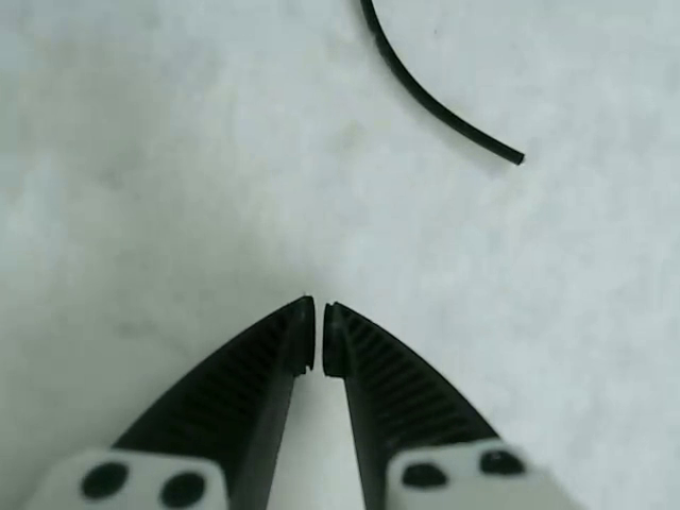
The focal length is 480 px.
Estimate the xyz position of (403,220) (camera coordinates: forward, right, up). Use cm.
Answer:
(14.3, 2.0, 0.8)

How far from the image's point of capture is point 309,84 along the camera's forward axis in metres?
0.150

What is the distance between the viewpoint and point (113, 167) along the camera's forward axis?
0.149 metres

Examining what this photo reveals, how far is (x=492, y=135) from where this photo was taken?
0.145m

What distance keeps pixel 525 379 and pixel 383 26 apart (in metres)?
0.114

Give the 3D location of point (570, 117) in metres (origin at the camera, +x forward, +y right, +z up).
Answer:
(0.146, 0.071, 0.039)

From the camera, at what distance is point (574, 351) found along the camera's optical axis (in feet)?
0.446

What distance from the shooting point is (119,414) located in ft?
0.451

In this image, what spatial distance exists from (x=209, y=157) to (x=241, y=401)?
0.082 metres

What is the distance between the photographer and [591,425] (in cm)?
13.3

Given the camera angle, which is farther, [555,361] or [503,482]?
[555,361]

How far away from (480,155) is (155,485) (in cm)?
11.9

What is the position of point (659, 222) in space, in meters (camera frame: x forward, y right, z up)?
(0.140, 0.094, 0.007)

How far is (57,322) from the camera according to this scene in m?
0.142

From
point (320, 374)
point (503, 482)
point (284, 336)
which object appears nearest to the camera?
point (503, 482)

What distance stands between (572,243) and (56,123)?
161mm

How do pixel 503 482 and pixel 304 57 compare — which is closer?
pixel 503 482

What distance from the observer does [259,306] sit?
140 mm

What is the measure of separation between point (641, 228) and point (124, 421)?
0.518ft

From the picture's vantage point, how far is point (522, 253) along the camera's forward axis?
14.0 centimetres

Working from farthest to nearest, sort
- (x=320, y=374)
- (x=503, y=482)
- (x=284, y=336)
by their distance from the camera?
1. (x=320, y=374)
2. (x=284, y=336)
3. (x=503, y=482)

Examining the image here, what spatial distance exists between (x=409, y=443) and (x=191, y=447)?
37 millimetres
